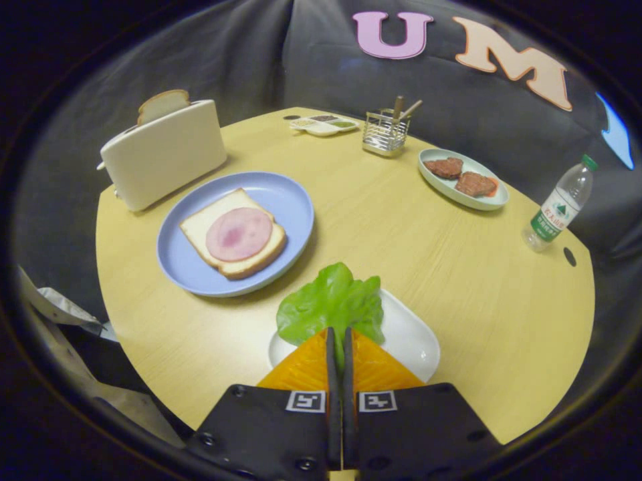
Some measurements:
Which is the far one, the spot at pixel (231, 359) or the spot at pixel (266, 396)?

The spot at pixel (231, 359)

The spot at pixel (405, 101) and the spot at pixel (380, 212): which one is nearer to the camera?

The spot at pixel (380, 212)

Tell me if the spot at pixel (284, 260) is beyond 50 centimeters from the camera.

No

Distance of the spot at pixel (168, 171) from the lens? A rough figure will do.

~30 centimeters

From the camera, how far is the spot at pixel (404, 352)? A rough figure will do.

~16 centimeters

